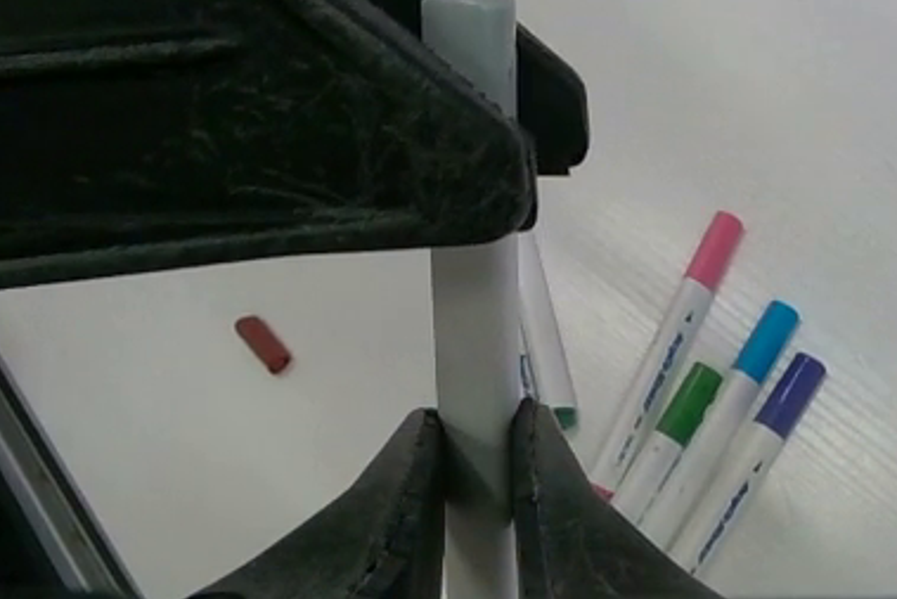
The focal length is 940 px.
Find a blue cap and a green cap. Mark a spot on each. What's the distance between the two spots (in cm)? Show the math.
Blue cap: pixel (803, 377), depth ≈ 33.2 cm
Green cap: pixel (682, 417), depth ≈ 34.0 cm
Offset in the image plane ≈ 4.4 cm
Depth offset = 34.0 - 33.2 = 0.8 cm
Straight-line distance = √(offset in the image plane² + depth offset²) = √(4.4² + 0.8²) = 4.5 cm
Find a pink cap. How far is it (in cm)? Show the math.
Location: (713, 254)
Edge pixels: (700, 282), (733, 216)
Size in the image = √((733 - 700)² + (282 - 216)²) = 74 px
True size ≈ 2.9 cm
Distance from the camera = focal length · true size / size in the image = 940 · 2.9 / 74 = 36.8 cm
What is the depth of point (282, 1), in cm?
9.4
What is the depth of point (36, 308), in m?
0.495
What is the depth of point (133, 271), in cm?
10.5
